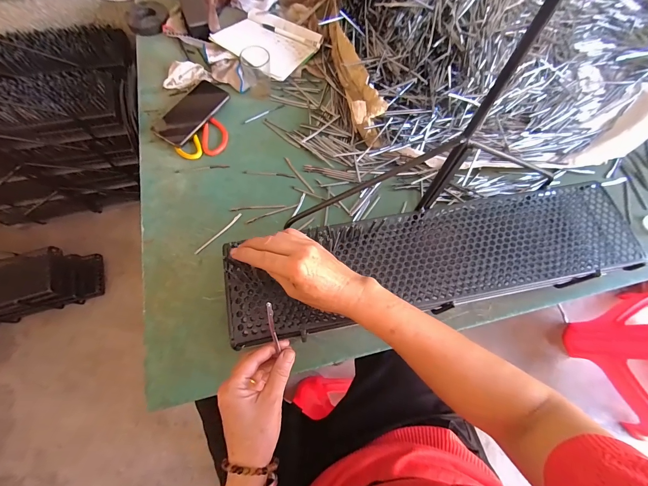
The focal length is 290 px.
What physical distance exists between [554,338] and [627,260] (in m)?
0.84

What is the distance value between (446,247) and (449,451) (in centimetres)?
27.9

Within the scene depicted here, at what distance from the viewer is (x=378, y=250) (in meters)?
0.42

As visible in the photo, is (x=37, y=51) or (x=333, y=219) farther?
(x=37, y=51)

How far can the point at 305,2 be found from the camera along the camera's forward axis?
750 mm

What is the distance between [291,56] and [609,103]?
2.398 feet

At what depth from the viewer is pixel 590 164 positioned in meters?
0.58

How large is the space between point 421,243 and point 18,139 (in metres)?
1.10

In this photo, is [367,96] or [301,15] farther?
[301,15]

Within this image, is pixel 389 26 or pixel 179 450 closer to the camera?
pixel 389 26

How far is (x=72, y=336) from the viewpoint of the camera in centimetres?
101.4

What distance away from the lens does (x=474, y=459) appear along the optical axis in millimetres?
402

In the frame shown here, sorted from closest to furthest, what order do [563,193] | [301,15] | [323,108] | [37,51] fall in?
[563,193] < [323,108] < [301,15] < [37,51]

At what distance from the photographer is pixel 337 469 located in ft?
1.24

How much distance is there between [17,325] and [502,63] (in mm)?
1648

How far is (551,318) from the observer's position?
1.10m

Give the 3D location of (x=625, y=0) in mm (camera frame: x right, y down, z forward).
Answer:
(808, -650, 771)

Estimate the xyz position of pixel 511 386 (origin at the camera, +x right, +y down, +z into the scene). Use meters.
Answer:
(0.180, 0.138, 0.277)

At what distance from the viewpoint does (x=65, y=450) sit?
3.011 feet

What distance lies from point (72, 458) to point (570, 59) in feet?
5.83

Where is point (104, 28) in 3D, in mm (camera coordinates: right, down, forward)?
(-640, -625, 837)

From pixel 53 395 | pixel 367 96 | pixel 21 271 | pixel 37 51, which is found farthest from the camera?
pixel 21 271

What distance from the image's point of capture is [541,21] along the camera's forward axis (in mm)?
202
